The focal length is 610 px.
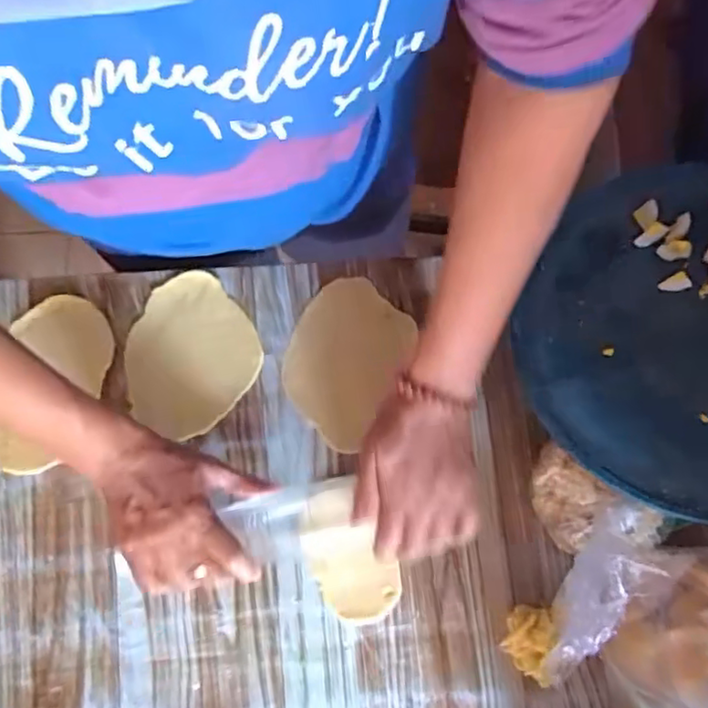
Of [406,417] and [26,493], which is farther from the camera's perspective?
[26,493]

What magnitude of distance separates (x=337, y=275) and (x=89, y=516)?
0.987 ft

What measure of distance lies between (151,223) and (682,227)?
0.420 meters

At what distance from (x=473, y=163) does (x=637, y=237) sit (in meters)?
0.215

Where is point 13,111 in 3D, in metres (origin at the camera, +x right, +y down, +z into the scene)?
(-0.125, -0.087, 0.250)

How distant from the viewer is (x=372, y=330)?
1.813ft

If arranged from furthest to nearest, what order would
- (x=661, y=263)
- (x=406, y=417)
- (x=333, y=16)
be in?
(x=661, y=263) > (x=406, y=417) > (x=333, y=16)

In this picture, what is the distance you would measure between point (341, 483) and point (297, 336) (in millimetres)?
139

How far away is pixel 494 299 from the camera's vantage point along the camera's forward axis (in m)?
0.395

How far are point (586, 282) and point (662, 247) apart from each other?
2.68 inches

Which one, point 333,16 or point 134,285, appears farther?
point 134,285

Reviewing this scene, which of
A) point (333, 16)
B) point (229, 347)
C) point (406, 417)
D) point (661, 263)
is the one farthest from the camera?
point (229, 347)

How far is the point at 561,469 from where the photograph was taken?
1.512 feet

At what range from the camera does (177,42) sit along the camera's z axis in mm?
237

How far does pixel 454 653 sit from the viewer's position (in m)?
0.463

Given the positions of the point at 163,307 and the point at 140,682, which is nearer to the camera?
the point at 140,682

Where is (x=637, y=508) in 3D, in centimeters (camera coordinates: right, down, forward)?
(20.7, 11.3, 41.7)

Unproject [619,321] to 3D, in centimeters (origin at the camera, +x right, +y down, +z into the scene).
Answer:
(21.3, -2.4, 47.8)

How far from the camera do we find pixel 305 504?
1.685ft

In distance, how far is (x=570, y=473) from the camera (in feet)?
1.501

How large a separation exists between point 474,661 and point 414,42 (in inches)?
16.90

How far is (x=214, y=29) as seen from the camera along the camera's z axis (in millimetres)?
232

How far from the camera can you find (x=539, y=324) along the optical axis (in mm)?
491
